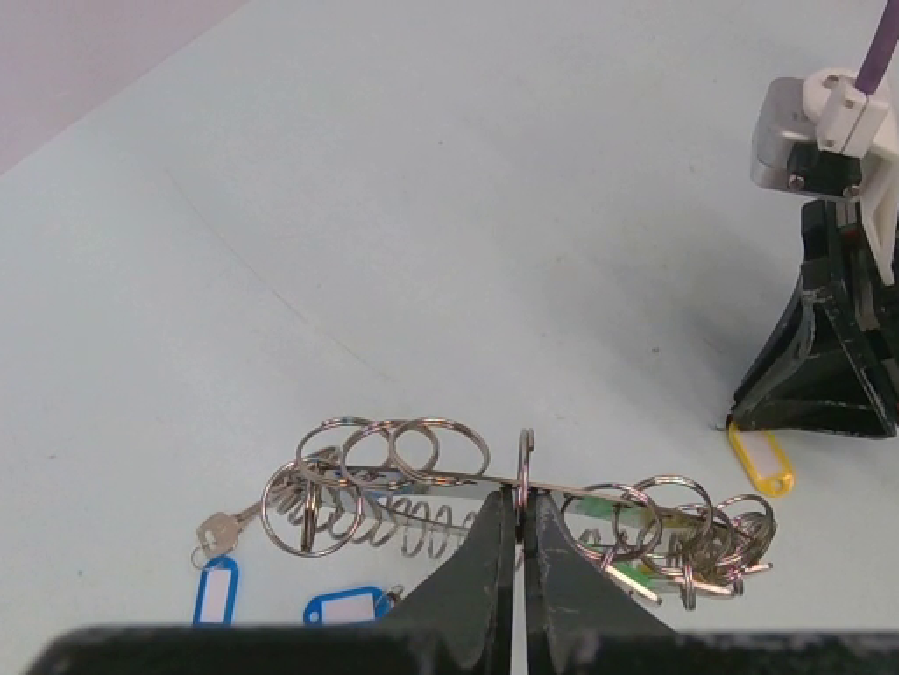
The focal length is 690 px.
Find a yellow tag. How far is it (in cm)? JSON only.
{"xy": [761, 456], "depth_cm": 37.9}
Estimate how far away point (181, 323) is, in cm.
45.3
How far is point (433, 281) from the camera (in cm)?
44.2
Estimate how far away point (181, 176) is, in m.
0.496
